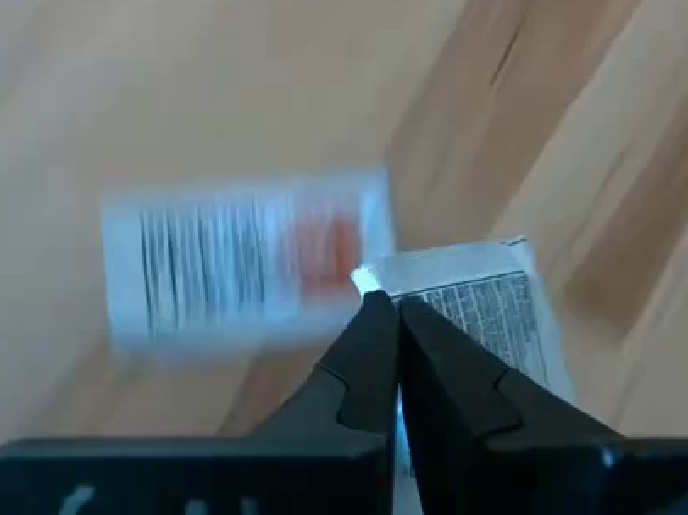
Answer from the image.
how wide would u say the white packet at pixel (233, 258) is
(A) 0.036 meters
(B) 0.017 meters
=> A
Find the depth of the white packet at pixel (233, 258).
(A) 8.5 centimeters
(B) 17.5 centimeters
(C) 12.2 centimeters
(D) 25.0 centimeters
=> C
